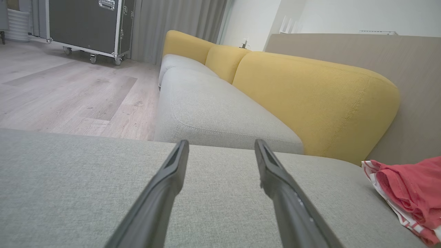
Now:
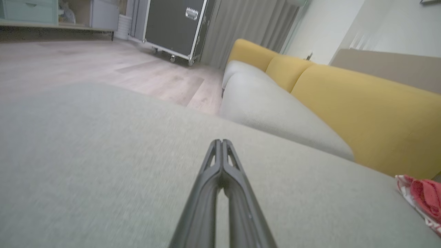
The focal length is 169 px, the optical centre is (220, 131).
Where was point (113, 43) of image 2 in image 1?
[6, 47]
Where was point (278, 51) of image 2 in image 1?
[214, 41]
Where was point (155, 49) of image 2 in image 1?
[69, 48]
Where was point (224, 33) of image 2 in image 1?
[154, 25]
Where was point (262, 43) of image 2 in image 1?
[196, 34]
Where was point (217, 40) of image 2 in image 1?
[147, 33]
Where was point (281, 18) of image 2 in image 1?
[212, 7]
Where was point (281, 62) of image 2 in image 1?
[219, 52]
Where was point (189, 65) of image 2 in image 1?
[117, 64]
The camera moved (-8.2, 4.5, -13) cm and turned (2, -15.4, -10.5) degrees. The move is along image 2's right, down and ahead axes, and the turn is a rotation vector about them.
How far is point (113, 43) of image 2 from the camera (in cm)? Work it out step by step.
Match in image 1: (6, 47)
Lens distortion: too large to triangulate
Depth ~ 228.3 cm
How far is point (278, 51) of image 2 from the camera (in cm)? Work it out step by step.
Match in image 1: (214, 41)
Lens distortion: small
With the camera's turn undone = (214, 41) rotated by (-2, 15.4, 10.5) degrees = (276, 50)
Disparity in x = 276 - 278 = -2 px, too small to triangulate
Depth ~ 335.9 cm
